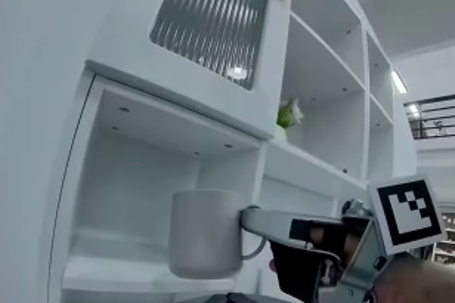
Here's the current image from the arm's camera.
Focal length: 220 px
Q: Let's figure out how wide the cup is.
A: approximately 8.1 centimeters
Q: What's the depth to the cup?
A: approximately 23.8 centimeters
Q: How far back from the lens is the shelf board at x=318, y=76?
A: approximately 61.9 centimeters
